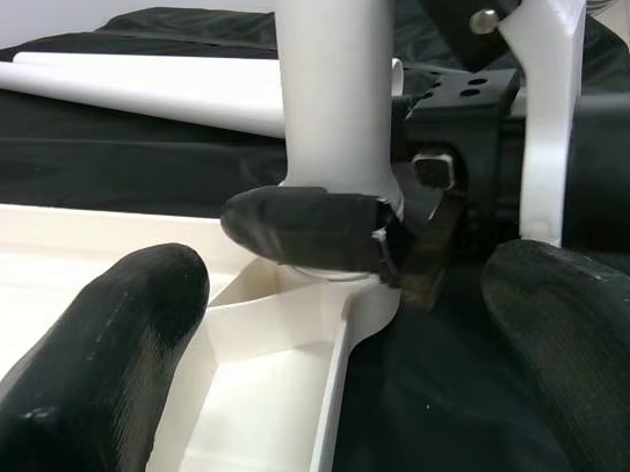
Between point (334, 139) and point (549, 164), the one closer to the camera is point (549, 164).
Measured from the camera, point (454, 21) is 109 mm away.
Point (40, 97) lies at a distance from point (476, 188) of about 356 mm.
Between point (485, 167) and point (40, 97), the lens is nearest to point (485, 167).
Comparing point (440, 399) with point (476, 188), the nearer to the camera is point (476, 188).
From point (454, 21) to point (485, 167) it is 40 mm.
